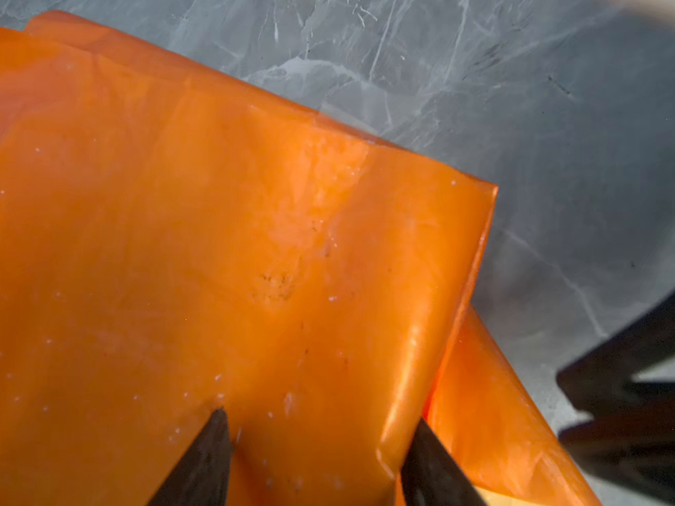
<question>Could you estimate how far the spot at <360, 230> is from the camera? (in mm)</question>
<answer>approx. 95mm</answer>
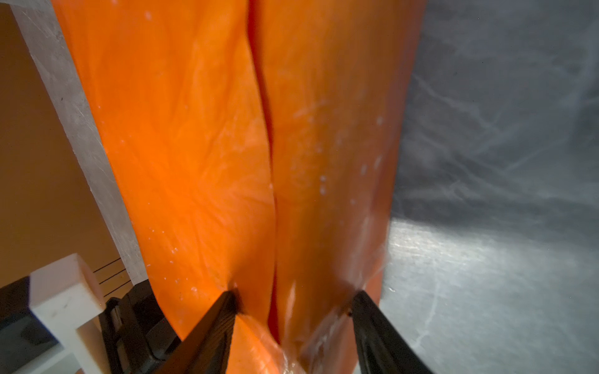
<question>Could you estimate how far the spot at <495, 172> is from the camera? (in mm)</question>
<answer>approx. 88mm</answer>
